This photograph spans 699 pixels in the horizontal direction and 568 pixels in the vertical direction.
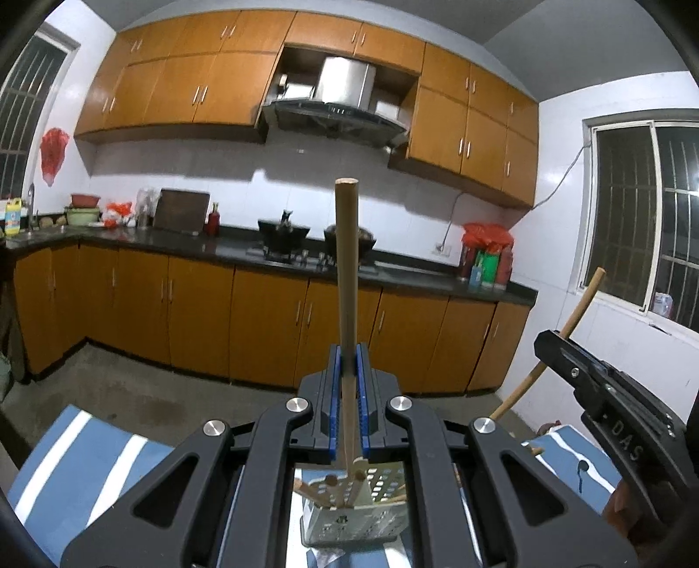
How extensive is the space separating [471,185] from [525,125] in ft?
2.61

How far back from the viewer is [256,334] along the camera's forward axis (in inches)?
53.91

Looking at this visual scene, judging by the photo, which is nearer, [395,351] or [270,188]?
[395,351]

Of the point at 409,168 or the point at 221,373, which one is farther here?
the point at 409,168

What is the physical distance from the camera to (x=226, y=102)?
1.22 metres

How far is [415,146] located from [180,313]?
1692 mm

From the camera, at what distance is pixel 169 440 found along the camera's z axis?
2.848 ft

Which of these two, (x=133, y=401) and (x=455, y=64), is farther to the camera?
(x=455, y=64)

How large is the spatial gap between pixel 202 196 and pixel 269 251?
0.73m

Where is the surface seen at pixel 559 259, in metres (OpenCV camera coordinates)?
(1.464, -0.168, 1.448)

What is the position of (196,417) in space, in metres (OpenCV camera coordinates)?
(-0.770, 0.677, 1.080)

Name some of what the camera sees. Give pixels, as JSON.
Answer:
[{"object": "chopstick", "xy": [347, 279]}]

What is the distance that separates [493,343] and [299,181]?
1774 mm

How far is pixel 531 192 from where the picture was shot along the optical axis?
1687mm

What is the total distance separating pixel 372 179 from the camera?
185.9 cm

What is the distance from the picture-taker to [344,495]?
0.18 m

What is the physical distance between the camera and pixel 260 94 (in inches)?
49.04

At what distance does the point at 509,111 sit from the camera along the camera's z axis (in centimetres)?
149.9
